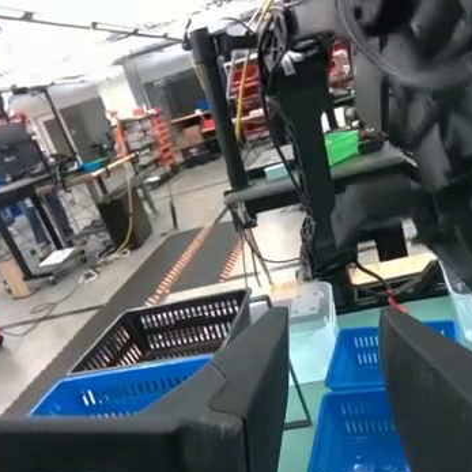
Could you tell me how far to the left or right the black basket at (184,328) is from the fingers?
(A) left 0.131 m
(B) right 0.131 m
A
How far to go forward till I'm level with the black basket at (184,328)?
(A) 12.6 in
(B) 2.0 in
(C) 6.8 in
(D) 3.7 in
A
